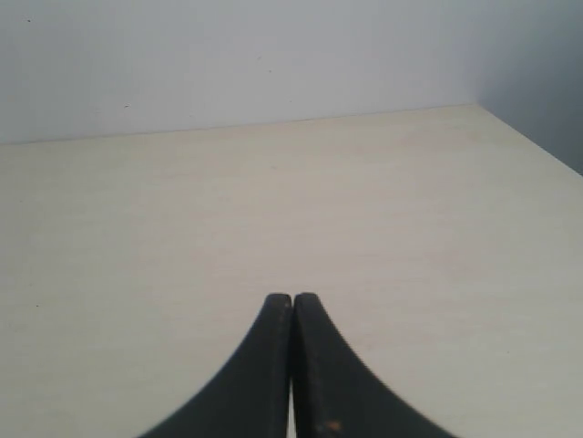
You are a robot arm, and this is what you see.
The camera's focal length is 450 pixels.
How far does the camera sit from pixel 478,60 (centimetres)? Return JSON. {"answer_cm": 66.3}
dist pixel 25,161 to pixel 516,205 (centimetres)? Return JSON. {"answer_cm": 59.8}
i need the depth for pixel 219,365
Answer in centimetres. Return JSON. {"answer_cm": 31.9}
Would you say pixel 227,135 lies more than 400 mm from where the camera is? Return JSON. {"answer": true}
